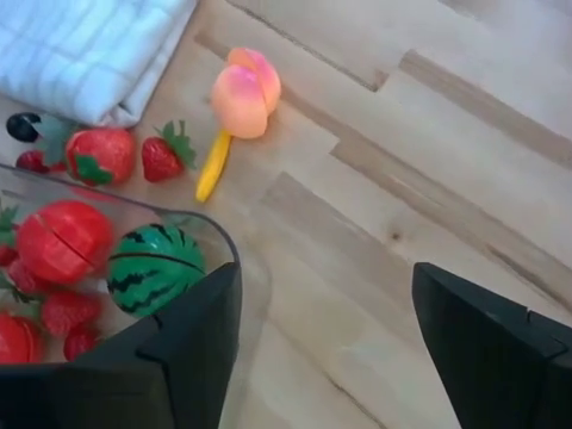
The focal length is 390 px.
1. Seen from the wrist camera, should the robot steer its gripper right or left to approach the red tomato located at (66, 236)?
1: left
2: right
1
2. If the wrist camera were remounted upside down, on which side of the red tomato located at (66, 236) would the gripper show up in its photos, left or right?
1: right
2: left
2
